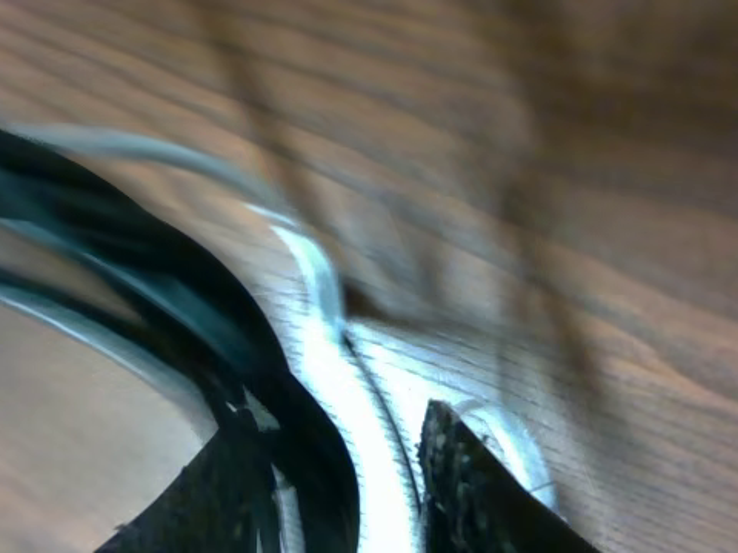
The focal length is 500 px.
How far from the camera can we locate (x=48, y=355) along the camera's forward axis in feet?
0.759

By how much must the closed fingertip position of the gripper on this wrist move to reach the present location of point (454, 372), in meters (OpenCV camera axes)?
(0.036, -0.002, 0.078)

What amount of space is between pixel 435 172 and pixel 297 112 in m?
0.053

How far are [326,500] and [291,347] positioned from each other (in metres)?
0.062

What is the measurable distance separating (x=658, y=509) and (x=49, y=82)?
277 mm

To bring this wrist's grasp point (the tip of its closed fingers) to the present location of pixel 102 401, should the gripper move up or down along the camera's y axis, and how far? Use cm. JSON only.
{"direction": "down", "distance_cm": 2.5}

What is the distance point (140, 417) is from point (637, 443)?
197 millimetres

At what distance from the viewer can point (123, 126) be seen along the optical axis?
0.638 feet

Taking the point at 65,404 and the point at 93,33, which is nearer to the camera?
the point at 93,33

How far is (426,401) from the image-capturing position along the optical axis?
17.8 centimetres

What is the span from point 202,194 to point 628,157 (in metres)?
0.145

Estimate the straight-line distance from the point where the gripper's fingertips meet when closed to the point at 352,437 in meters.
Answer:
0.098

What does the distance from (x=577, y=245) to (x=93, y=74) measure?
19.4cm

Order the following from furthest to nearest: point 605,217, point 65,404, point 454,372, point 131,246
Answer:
point 65,404 → point 131,246 → point 454,372 → point 605,217

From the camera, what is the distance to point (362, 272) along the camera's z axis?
17.6 centimetres

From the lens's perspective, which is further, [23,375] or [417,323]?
[23,375]

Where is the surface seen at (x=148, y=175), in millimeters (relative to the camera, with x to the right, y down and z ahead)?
(-89, -41, 195)

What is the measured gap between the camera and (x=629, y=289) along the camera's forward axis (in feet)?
0.500

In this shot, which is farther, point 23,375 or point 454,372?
point 23,375

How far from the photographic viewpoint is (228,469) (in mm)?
69

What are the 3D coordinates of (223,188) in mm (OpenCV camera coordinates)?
(-55, -34, 186)

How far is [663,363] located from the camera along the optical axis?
15.4 cm

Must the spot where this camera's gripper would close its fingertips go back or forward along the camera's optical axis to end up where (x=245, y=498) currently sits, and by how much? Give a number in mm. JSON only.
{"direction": "back", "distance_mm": 17}

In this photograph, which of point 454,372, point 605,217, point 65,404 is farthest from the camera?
point 65,404

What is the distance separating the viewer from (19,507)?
0.856ft

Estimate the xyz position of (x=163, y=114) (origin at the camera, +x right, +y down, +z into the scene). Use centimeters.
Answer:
(-8.0, -6.3, 18.8)

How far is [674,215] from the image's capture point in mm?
146
